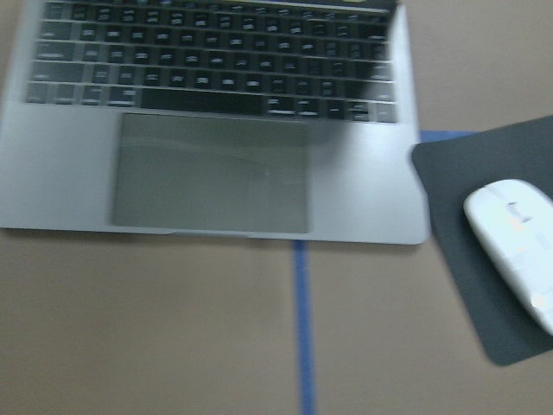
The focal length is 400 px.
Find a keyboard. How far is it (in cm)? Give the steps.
Location: (263, 60)
Endpoints: (37, 46), (391, 66)
Span in the image = sqrt((391 - 37)**2 + (66 - 46)**2) = 355 px
True span ~ 27.4 cm
Depth = focal length * true span / span in the image = 400 * 27.4 / 355 = 30.9 cm
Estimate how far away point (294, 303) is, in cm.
27.0
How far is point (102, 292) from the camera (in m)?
0.26
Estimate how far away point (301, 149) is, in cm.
29.3
